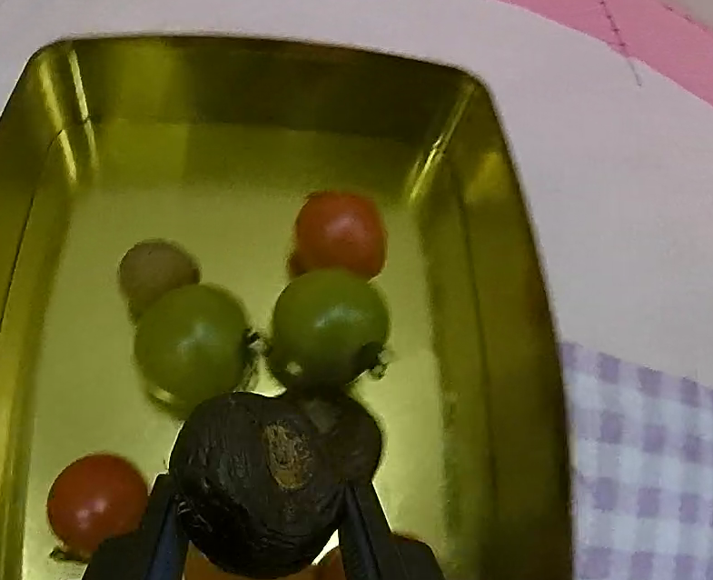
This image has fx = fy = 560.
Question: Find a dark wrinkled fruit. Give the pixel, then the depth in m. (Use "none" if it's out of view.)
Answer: [258, 485], 0.106 m

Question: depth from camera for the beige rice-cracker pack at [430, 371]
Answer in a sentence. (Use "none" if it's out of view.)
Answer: none

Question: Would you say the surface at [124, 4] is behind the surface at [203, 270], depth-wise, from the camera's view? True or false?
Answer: true

